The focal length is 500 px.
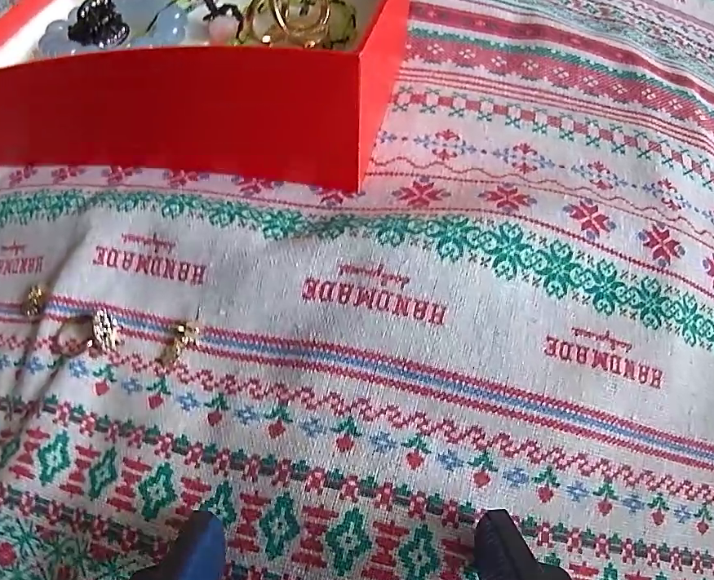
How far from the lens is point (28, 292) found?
0.156 metres

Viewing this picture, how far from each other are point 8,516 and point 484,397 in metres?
0.140

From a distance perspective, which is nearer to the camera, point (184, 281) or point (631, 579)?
point (631, 579)

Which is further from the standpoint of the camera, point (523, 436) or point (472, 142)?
point (472, 142)

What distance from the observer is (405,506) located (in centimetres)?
11.7

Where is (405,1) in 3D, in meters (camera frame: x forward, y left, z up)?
(0.172, -0.019, 0.114)

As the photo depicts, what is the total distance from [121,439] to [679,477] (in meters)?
0.168

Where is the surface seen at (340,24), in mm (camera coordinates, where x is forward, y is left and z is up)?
(166, 6, 98)

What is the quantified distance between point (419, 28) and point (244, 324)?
174mm

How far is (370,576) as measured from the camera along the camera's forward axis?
105 millimetres

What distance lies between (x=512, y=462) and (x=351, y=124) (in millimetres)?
108

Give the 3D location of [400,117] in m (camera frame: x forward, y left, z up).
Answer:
(0.194, -0.017, 0.071)

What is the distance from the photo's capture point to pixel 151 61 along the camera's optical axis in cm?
13.6

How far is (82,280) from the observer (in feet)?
0.489

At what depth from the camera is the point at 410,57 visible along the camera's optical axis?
0.713 feet

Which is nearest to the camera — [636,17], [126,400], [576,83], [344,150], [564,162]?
[126,400]

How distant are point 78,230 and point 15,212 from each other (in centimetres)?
4.5

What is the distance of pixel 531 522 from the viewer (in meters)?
0.117

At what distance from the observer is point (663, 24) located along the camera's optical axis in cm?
25.3

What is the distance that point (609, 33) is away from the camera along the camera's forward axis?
0.748 feet

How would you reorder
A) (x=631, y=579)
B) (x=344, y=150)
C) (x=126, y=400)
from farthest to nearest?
(x=344, y=150) > (x=126, y=400) > (x=631, y=579)

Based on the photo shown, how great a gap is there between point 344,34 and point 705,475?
0.619ft
